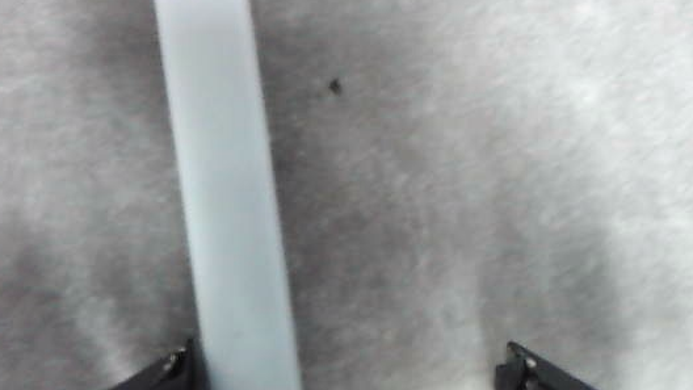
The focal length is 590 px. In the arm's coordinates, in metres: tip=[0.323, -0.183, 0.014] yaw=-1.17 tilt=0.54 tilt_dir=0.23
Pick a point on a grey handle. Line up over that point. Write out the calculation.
Grey handle: pixel (234, 256)
Going straight down, the gripper lands at: (346, 365)
Gap right in the picture ≈ -0.025 m
Gap up in the picture ≈ 0.024 m
Picture right, in the arm's axes = (cos(yaw), sin(yaw)) = (cos(-1.17), sin(-1.17)) = (0.390, -0.921)
Picture up, in the arm's axes = (-sin(yaw), cos(yaw)) = (0.921, 0.390)
Move = gap right · picture right + gap up · picture up = -0.025 · (0.390, -0.921) + 0.024 · (0.921, 0.390) = (0.012, 0.032) m
Target = tip + move = (0.323, -0.183) + (0.012, 0.032) = (0.335, -0.151) m
Length of the move = √(0.012² + 0.032²) = 0.034 m
Lined up already (within 0.02 m)? 0.034 ≥ 0.02, so no
